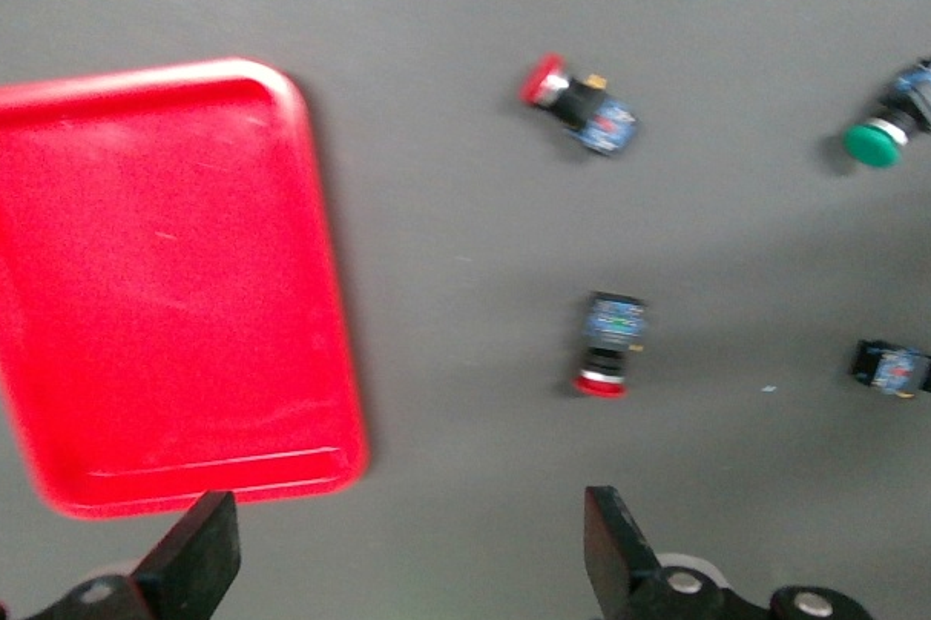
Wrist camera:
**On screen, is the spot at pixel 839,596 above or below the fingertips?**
Below.

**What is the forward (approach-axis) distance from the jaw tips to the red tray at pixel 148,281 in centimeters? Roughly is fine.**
Around 30 centimetres.

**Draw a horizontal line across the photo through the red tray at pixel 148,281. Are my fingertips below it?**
Yes.

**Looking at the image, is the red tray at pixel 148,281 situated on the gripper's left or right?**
Left.

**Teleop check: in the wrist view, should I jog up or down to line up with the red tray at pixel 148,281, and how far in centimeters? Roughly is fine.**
Up: 5 centimetres.

